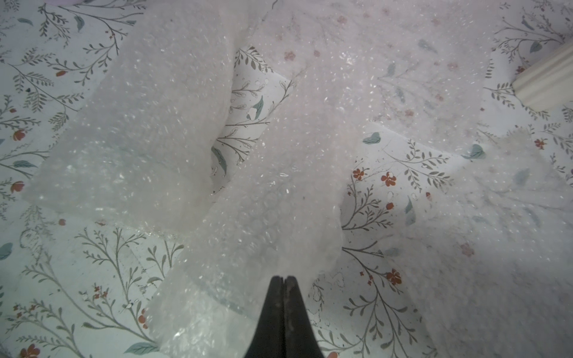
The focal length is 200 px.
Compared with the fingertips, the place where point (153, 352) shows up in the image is lower.
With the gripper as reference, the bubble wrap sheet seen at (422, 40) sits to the right.
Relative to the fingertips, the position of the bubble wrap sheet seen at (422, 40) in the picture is higher.
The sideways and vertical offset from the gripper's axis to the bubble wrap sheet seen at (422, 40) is 20.7 cm to the right and 12.4 cm up.
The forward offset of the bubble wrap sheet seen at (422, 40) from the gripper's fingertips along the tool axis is 29.4 cm.
